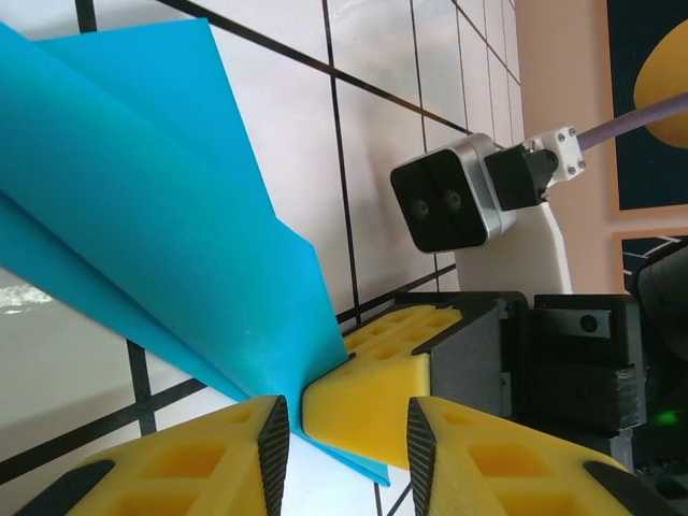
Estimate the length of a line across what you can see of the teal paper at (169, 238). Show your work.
Physical size: about 8.2 cm
Opposite edges: (163, 25), (174, 363)
Apparent size = sqrt((174 - 163)^2 + (363 - 25)^2) = 338 px
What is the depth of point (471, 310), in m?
0.148
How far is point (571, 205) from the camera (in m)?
0.628
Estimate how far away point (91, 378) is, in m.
0.089
